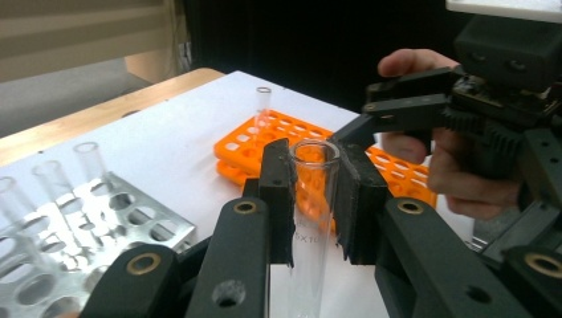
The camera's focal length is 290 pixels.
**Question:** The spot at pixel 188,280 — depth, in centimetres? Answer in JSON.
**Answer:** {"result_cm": 7}

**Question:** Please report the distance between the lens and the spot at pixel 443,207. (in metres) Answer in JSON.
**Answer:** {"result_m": 0.36}

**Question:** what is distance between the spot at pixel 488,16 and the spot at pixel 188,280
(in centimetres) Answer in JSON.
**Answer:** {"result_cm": 17}

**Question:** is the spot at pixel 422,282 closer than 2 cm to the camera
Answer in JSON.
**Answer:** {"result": false}

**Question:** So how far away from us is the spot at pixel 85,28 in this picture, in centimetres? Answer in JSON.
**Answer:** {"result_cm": 137}

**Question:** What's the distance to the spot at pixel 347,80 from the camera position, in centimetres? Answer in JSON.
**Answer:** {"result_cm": 116}

